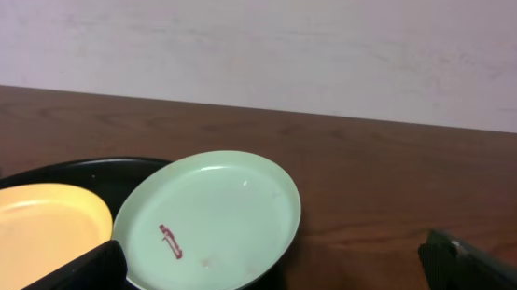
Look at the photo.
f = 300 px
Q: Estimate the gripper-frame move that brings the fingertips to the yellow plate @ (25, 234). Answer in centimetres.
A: 24.6 centimetres left, then 13.6 centimetres down, then 16.9 centimetres forward
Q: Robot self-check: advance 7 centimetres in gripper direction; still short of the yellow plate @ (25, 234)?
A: yes
